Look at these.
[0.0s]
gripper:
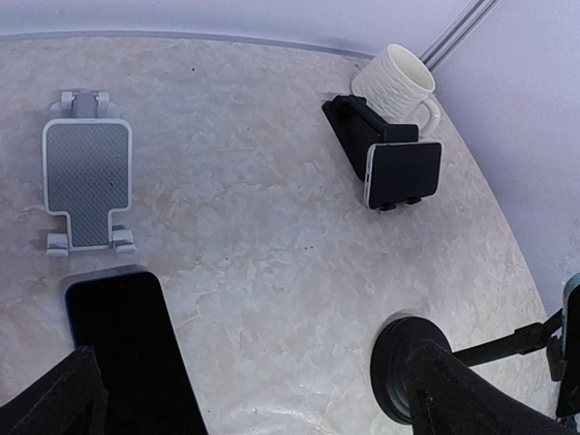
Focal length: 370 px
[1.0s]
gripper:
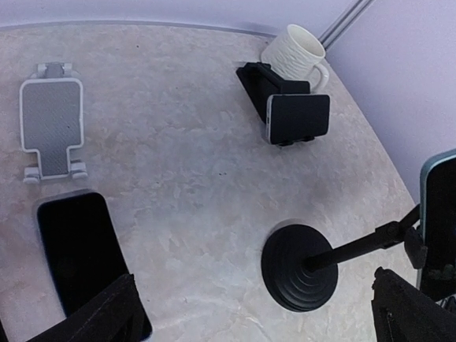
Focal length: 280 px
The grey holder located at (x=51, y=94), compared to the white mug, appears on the left side in the image.
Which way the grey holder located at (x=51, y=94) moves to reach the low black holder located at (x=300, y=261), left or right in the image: right.
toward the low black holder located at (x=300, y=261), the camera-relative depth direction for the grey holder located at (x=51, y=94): farther
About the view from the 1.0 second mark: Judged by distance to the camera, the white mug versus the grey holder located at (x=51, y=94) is farther.
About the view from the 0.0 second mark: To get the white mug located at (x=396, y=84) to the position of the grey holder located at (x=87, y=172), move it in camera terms 306 mm left, 124 mm down and 197 mm back.
